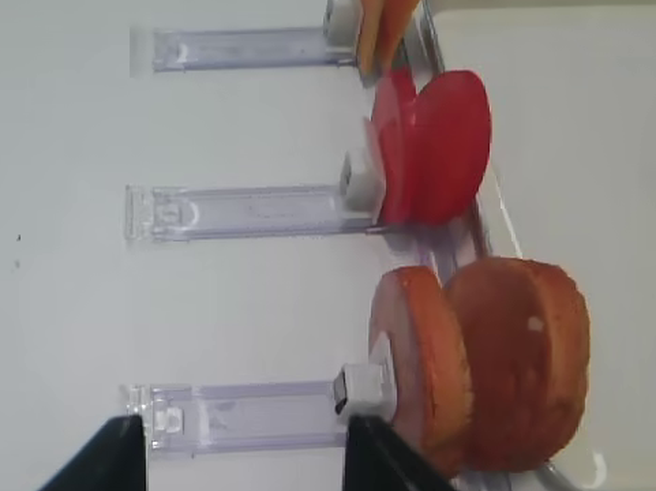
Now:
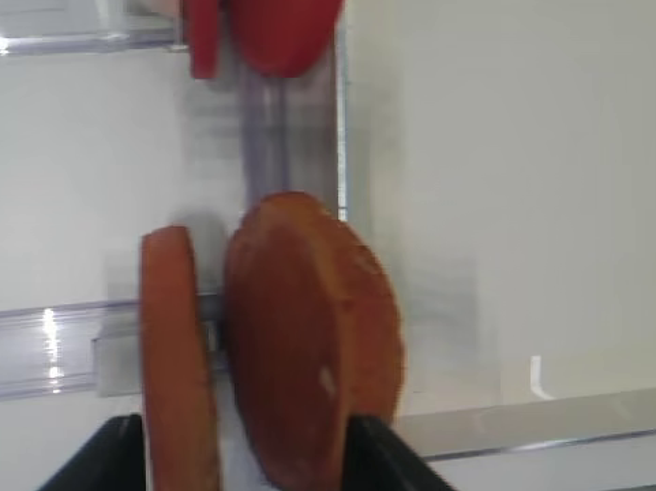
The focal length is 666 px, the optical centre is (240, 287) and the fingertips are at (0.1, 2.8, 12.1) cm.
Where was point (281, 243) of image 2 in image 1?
[479, 275]
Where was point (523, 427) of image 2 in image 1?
out of view
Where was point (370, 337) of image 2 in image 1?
[558, 287]
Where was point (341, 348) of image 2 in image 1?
[541, 295]
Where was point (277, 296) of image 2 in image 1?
[480, 312]
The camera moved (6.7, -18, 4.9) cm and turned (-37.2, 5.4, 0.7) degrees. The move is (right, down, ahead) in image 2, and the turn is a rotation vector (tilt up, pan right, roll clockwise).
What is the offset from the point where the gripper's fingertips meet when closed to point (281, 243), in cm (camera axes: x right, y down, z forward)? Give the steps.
Match in image 1: (479, 275)
Lens distortion: small
Without the rotation = (479, 275) rotated by (37.2, -5.4, -0.7) degrees = (458, -232)
Parallax in y = -232 - 243 = -475 px
Pixels from centre = -232 - 287 = -519 px
Depth = (focal length * move down - pixels from centre * move ahead) / parallax = (666 * (-18) - (-519) * 4.9) / (-475) = (-11988 - (-2543.1)) / (-475) = -9444.9 / (-475) = 19.9 cm
Right of the camera = (x - centre x) * depth / focal length = (281 - 240) * 19.9 / 666 = 1.2 cm
Down from the camera = (y - centre y) * depth / focal length = (243 - 287) * 19.9 / 666 = -1.3 cm
From the fingertips = (right, down, depth) - fingertips = (1.2, -1.3, 19.9) - (0.1, 2.8, 12.1) = (1.1, -4.1, 7.8) cm
Would the fingertips close on that exact spot? no
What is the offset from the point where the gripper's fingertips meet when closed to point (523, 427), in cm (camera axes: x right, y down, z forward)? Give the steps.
Match in image 1: out of view, so can't triangulate
Estimated depth ~ 27.5 cm
Right of the camera = (x - centre x) * depth / focal length = (523 - 240) * 27.5 / 666 = 11.7 cm
Down from the camera = (y - centre y) * depth / focal length = (427 - 287) * 27.5 / 666 = 5.8 cm
From the fingertips = (right, down, depth) - fingertips = (11.7, 5.8, 27.5) - (0.1, 2.8, 12.1) = (11.6, 3.0, 15.4) cm
Would the fingertips close on that exact spot? no
